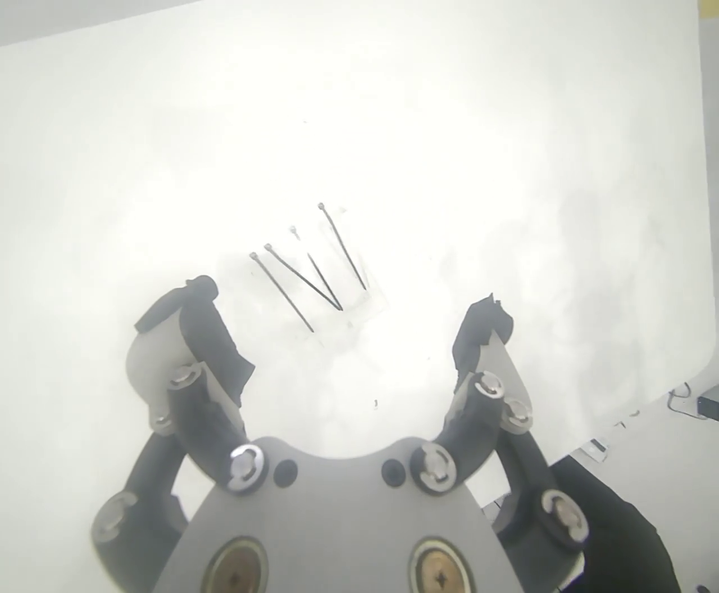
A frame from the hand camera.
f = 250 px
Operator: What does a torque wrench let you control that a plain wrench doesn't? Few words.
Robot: How tightly a fastener is turned
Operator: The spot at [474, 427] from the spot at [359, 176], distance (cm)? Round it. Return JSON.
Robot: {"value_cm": 23}
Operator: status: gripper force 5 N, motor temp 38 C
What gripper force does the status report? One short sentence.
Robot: The gripper force is 5 N.
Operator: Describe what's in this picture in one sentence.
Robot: A two-fingered gripper is open over a pale surface with a few thin, dark, pin-like pieces lying between its fingers.
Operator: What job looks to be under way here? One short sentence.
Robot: The gripper seems to be getting ready to pick up the thin pin-like pieces.
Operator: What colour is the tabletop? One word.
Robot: White
